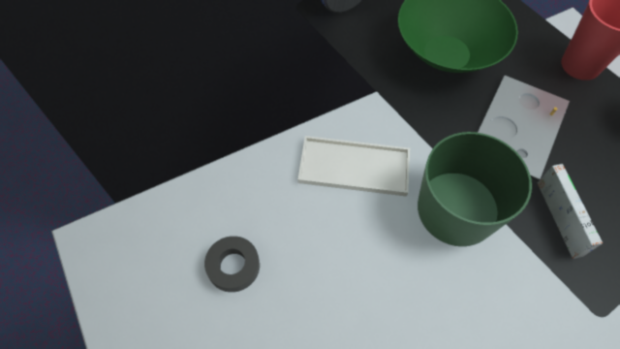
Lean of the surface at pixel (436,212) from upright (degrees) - 5 deg
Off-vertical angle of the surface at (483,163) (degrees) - 6 deg
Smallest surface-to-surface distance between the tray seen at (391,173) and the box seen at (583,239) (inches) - 7 in
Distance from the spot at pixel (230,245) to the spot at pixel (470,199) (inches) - 12 in
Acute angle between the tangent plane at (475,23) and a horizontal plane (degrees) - 49 deg
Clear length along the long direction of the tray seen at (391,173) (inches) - 6 in
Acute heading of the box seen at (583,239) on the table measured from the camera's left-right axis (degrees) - 79 deg
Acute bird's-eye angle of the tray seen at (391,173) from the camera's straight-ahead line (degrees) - 83 deg
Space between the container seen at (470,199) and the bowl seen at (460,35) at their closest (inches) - 5 in
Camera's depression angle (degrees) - 62 deg
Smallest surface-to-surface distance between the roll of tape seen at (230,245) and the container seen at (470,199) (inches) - 8 in
